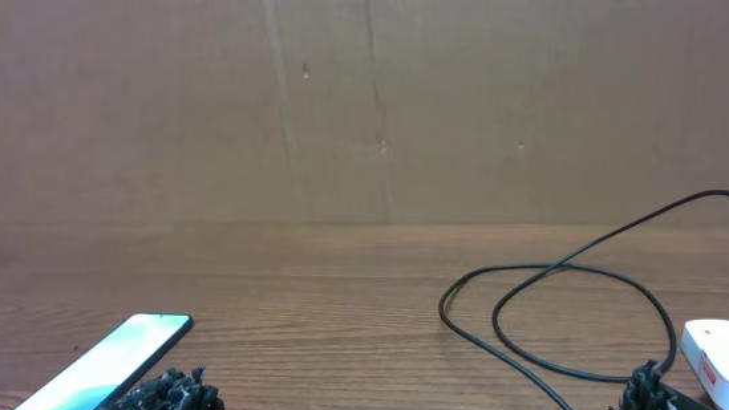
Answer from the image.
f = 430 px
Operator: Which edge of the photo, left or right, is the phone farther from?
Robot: right
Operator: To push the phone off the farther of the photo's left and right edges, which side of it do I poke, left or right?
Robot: left
